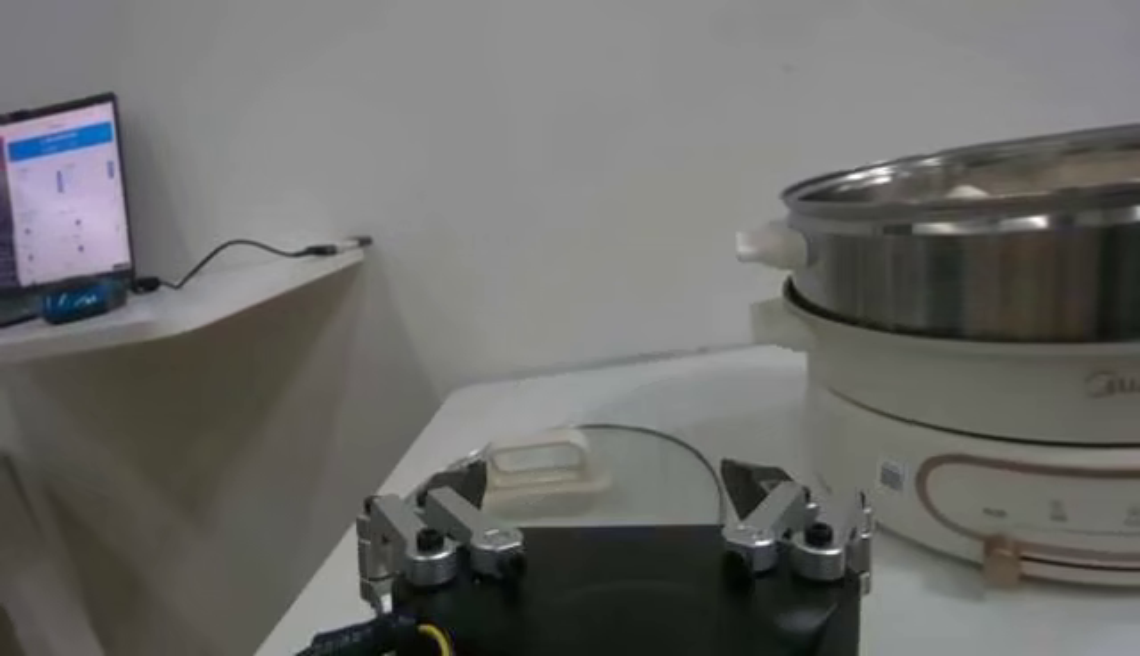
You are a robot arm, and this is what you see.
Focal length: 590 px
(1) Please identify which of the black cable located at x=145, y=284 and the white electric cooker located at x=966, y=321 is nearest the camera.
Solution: the white electric cooker
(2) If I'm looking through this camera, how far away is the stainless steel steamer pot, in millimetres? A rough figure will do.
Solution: 265 mm
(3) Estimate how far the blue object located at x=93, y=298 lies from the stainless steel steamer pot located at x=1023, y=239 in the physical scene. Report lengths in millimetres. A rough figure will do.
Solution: 713 mm
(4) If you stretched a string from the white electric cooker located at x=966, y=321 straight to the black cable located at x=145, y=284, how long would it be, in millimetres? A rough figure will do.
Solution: 810 mm
